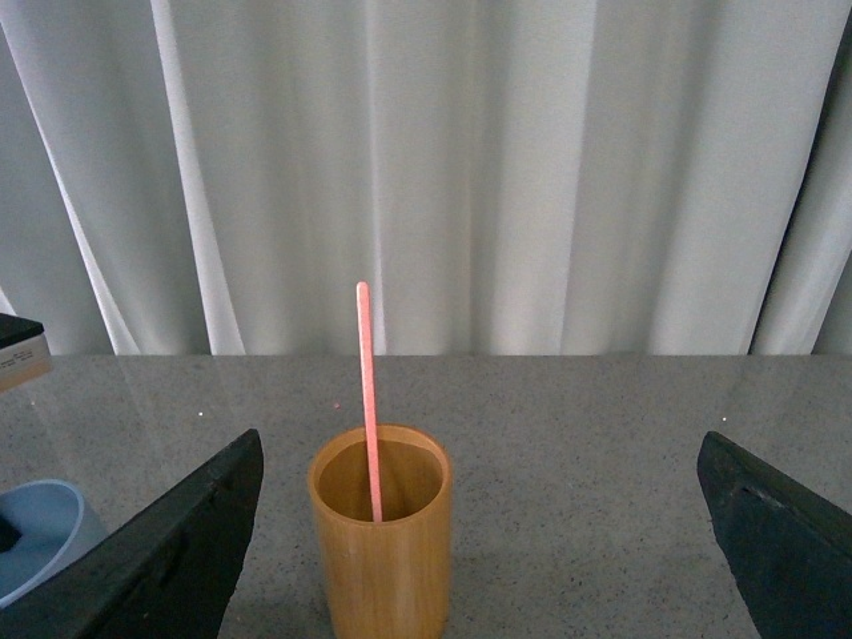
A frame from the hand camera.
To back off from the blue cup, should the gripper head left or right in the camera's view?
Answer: Right.
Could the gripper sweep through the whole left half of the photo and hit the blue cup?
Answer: Yes.
